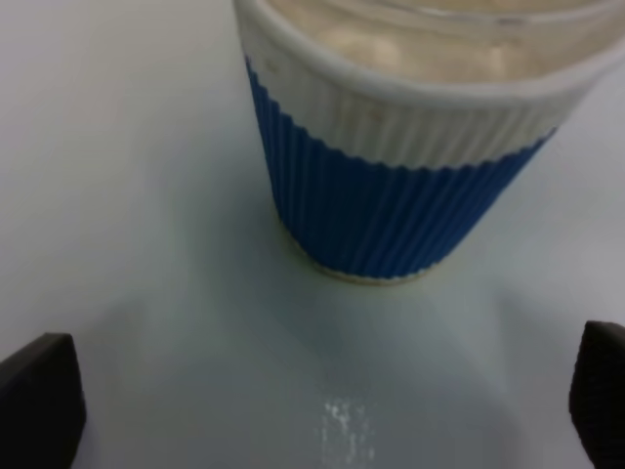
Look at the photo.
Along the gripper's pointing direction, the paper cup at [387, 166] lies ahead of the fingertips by 0.2in.
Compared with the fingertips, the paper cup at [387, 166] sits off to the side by 0.4in right.
